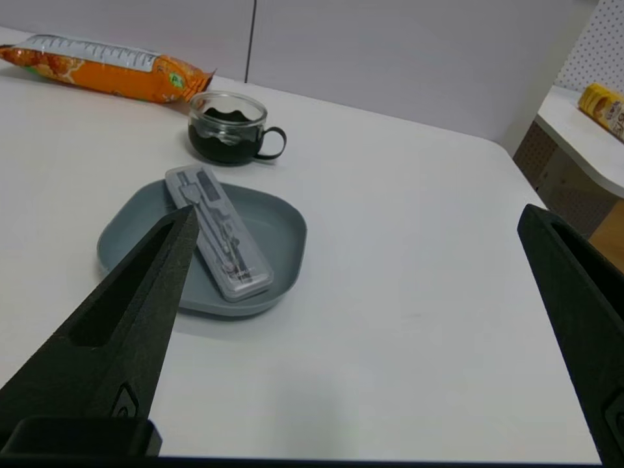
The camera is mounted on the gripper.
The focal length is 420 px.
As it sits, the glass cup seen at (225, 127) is 5 centimeters tall.
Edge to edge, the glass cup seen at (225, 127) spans 9 centimeters.
